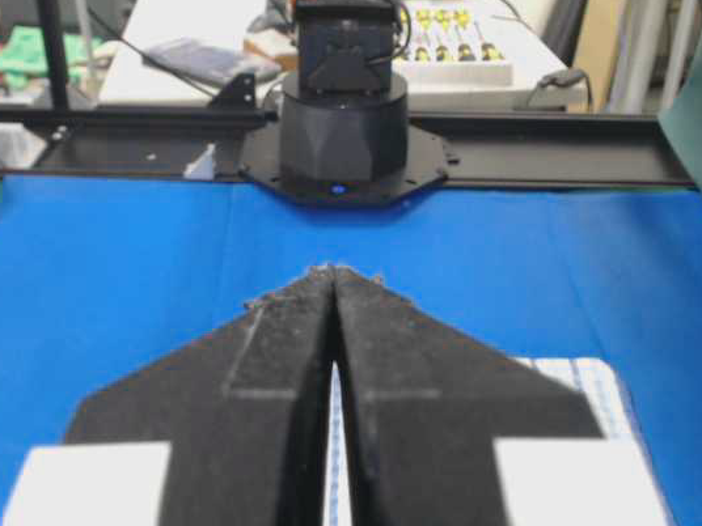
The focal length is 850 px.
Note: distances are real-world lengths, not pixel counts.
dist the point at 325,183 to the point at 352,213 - 1.5 in.
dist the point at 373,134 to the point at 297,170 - 3.1 in.
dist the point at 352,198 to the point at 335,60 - 4.5 in.
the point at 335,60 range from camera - 27.8 in.
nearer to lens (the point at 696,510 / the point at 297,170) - The point at 696,510.
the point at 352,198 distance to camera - 28.8 in.
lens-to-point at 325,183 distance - 29.6 in.
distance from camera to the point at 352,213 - 29.1 in.
